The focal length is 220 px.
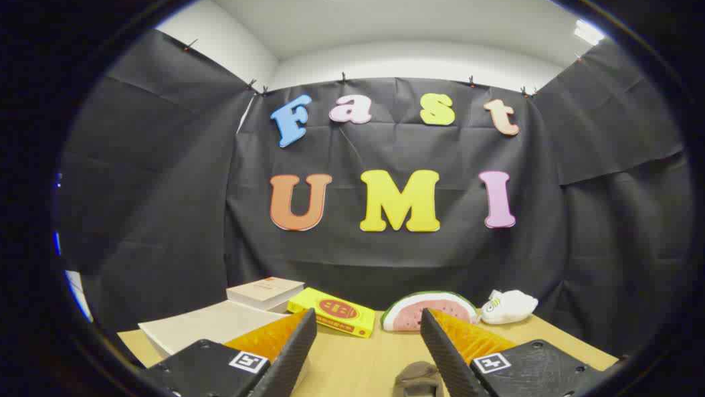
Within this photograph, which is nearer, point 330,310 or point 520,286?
point 330,310

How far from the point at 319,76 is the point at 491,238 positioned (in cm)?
162.3

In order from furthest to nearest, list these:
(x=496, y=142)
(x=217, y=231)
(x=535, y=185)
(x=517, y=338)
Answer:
1. (x=217, y=231)
2. (x=496, y=142)
3. (x=535, y=185)
4. (x=517, y=338)

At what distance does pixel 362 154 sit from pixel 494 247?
799 millimetres

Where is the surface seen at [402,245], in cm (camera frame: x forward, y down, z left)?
(89.1, 23.0, -21.2)

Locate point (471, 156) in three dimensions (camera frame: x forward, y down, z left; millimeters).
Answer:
(912, -243, -568)

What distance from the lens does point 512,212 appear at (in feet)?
2.640

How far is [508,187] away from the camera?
0.830 metres

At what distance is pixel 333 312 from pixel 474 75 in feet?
5.613

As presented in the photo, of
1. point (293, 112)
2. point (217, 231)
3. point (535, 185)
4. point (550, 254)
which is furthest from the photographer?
point (293, 112)

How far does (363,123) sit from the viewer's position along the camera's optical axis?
41.84 inches

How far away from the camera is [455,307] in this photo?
20.05 inches

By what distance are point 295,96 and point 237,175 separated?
688 millimetres

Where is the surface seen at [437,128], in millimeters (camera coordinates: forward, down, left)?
(972, -410, -415)

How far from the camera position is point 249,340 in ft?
0.277

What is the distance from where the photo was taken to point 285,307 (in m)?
0.562

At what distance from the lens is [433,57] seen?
1202 mm

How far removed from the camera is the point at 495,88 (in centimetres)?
97.5

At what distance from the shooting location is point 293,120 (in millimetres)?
1188

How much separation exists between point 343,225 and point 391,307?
485mm

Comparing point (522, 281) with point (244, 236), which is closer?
point (522, 281)

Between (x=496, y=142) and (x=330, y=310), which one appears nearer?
(x=330, y=310)

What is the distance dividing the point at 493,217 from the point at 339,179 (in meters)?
0.750
